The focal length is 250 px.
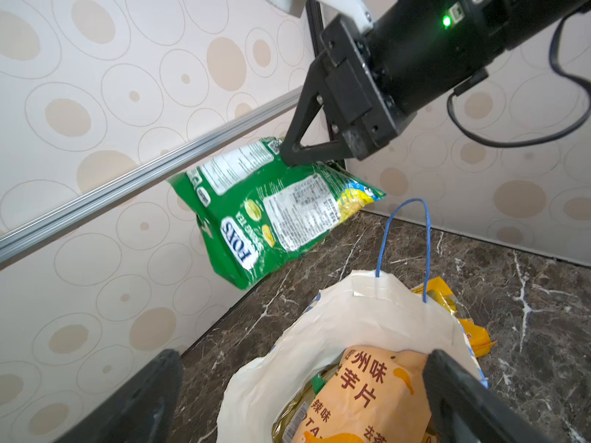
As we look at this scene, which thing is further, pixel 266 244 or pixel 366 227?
pixel 366 227

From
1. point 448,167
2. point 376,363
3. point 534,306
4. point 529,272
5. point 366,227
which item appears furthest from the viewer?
point 366,227

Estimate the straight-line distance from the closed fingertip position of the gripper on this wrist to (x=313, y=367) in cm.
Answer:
41.6

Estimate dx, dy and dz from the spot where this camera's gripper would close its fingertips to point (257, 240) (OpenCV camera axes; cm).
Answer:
(-3.2, -3.7, 10.4)

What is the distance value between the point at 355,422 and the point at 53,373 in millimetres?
594

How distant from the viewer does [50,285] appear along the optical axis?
482 millimetres

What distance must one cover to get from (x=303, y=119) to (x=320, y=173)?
46 millimetres

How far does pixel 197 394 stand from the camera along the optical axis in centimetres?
56.8

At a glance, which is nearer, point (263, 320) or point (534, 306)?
point (534, 306)

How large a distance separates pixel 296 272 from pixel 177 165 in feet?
1.422

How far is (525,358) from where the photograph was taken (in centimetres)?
43.7

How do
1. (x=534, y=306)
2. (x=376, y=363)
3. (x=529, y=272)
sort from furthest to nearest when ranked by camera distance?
(x=529, y=272) > (x=534, y=306) > (x=376, y=363)

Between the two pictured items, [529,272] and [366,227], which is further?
[366,227]

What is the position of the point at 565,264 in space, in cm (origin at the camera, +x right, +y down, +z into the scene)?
(61.5, 9.1, 54.5)

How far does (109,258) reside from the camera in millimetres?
537

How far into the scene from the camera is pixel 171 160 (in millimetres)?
555

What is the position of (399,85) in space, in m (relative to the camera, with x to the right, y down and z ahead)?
(0.060, -0.074, 0.142)

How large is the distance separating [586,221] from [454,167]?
294 millimetres

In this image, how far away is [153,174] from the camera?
53.6cm

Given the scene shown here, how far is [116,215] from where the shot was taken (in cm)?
52.8

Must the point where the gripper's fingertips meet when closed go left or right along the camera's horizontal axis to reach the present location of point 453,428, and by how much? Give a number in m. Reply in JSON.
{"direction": "right", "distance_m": 0.049}

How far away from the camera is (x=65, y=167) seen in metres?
0.456

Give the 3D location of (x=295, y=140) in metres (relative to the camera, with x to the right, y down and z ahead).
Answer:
(0.000, -0.063, 0.207)

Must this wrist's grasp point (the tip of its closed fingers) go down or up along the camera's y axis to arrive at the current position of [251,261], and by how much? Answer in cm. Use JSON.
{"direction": "up", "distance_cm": 2.2}

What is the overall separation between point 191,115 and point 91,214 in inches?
11.01

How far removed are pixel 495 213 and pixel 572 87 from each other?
30.4 cm

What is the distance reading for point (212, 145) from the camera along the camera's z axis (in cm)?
60.6
